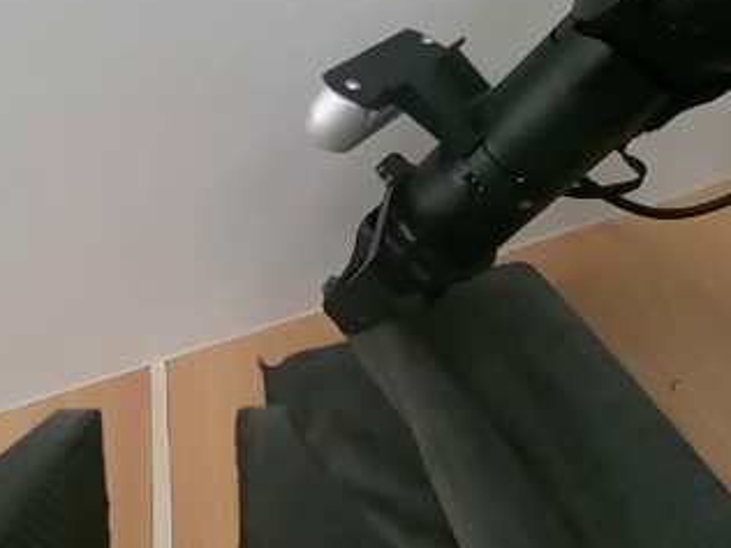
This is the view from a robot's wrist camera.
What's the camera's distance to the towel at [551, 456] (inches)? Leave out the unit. 19.7
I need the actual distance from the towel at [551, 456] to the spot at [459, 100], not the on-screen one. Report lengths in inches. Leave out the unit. 7.9
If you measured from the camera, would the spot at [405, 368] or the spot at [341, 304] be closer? spot at [341, 304]
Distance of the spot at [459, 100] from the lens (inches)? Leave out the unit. 16.8
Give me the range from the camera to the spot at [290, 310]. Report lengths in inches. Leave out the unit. 25.6
